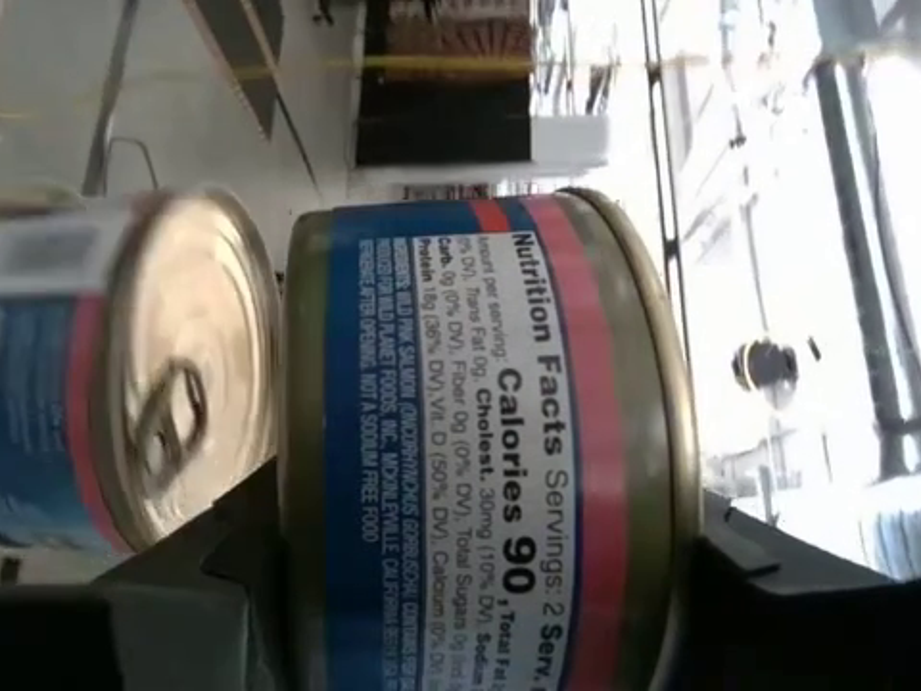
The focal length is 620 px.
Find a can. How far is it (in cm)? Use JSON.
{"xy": [492, 471], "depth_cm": 6.9}
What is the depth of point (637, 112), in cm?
432.0
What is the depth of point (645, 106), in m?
4.297
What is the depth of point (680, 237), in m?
3.833
